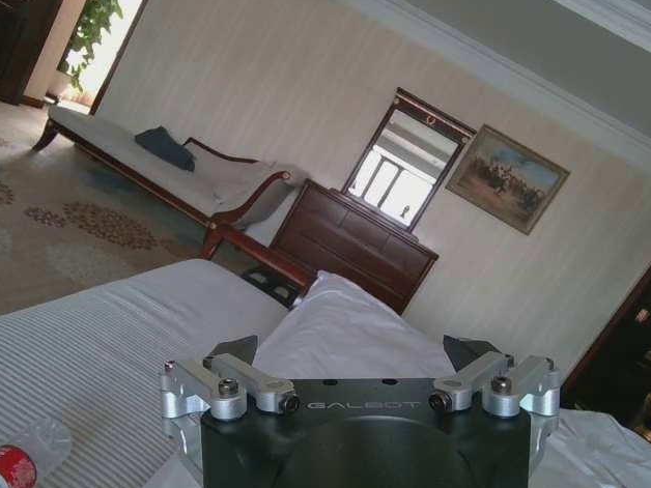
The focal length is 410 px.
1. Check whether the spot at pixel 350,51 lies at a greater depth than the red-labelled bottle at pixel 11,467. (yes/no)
Yes.
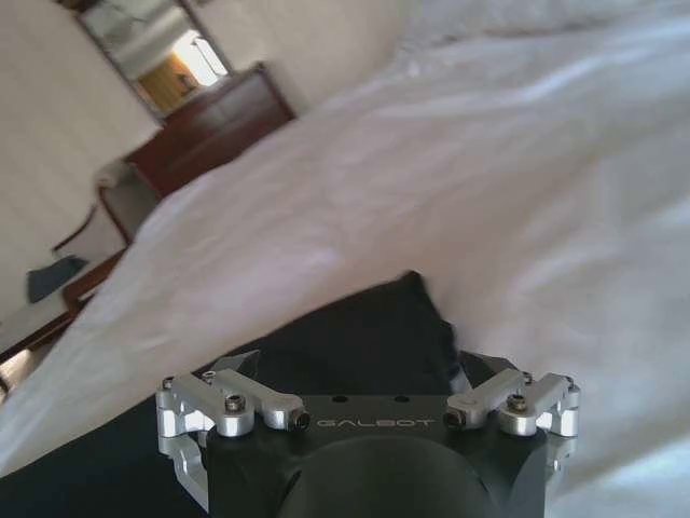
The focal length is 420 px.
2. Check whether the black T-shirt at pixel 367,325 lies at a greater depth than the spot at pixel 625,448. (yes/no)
Yes.
